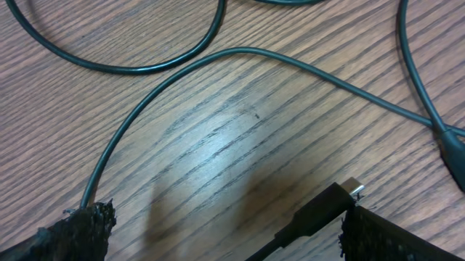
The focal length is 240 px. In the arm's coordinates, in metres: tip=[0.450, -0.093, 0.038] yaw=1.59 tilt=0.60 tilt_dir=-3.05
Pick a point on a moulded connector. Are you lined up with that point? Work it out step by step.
Moulded connector: at (447, 141)
Going straight down, the gripper lands at: (234, 201)
Offset right in the image ≈ 0.119 m
Offset up in the image ≈ 0.034 m
Image right, in the arm's axes = (cos(yaw), sin(yaw)) = (cos(1.59), sin(1.59)) = (-0.019, 1.000)
Image up, in the arm's axes = (-sin(yaw), cos(yaw)) = (-1.000, -0.019)
Move = offset right × image right + offset up × image up = 0.119 × (-0.019, 1.000) + 0.034 × (-1.000, -0.019) = (-0.036, 0.118) m
New position = tip + move = (0.450, -0.093) + (-0.036, 0.118) = (0.414, 0.025) m
Length of the move = √((-0.036)² + 0.118²) = 0.123 m
Lined up (within 0.02 m)? 0.123 ≥ 0.02, so no
